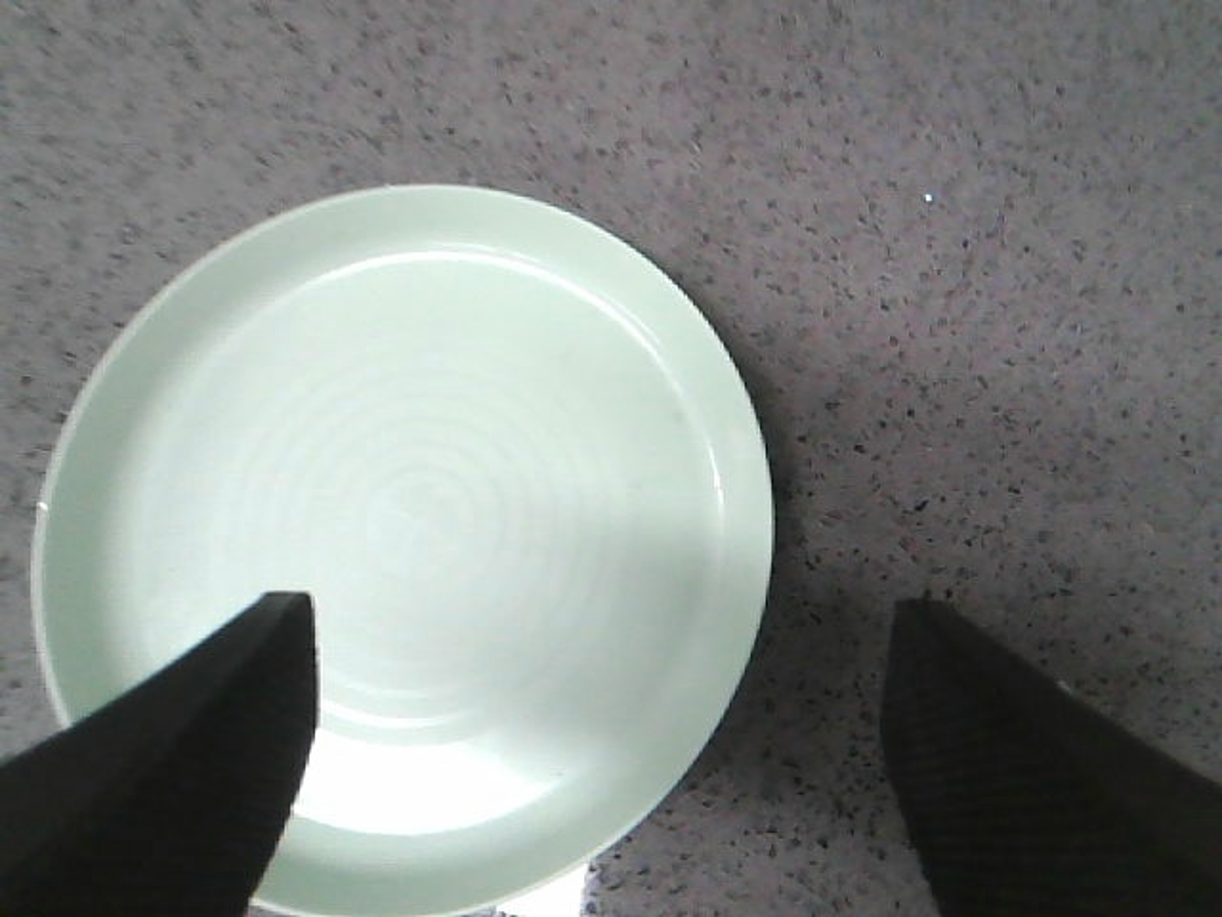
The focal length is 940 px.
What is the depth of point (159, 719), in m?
0.083
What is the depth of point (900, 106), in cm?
30.0
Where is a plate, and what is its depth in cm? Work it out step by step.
Position in the image: (403, 537)
Endpoints: (126, 328), (689, 764)
Size in pixels = √((689 − 126)² + (764 − 328)²) = 712 px
Physical size ≈ 19.3 cm
Depth = focal length × physical size ÷ size in pixels = 940 × 19.3 ÷ 712 = 25.5 cm
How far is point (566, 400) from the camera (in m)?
0.273
